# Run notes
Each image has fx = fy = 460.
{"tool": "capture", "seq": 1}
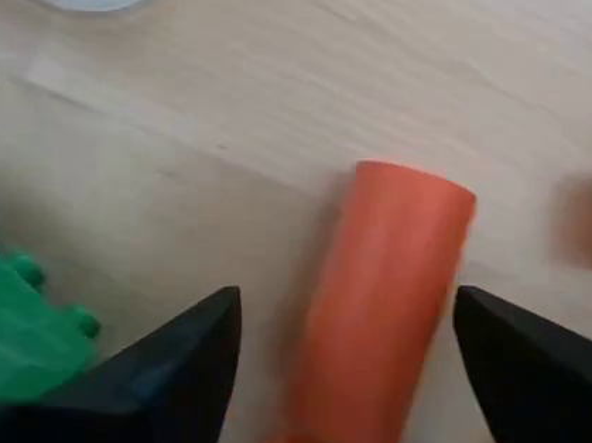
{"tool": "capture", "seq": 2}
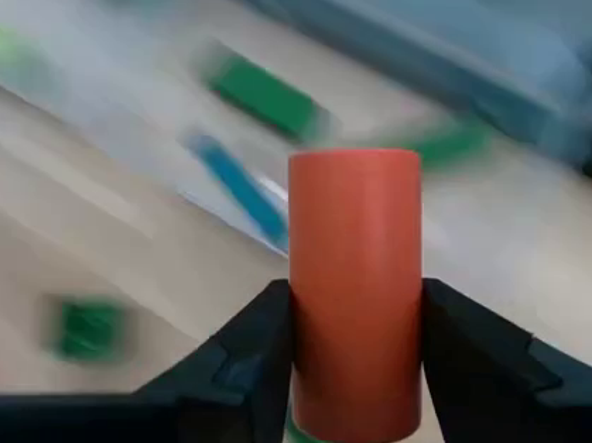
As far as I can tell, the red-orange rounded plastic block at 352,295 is 8.9 centimeters from the camera.
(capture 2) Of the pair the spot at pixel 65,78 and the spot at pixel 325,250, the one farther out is the spot at pixel 65,78.
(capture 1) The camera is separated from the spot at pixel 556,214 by 12.5 centimeters.
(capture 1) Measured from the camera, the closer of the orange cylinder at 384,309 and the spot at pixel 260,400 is the orange cylinder at 384,309.
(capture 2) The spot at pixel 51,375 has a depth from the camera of 25.7 centimeters.
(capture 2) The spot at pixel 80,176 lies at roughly 27.9 centimeters from the camera.
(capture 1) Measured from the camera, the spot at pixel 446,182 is 9.5 centimeters away.
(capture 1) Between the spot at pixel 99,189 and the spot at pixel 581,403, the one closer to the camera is the spot at pixel 581,403.
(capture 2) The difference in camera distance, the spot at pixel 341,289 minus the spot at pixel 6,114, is -20.0 centimeters.
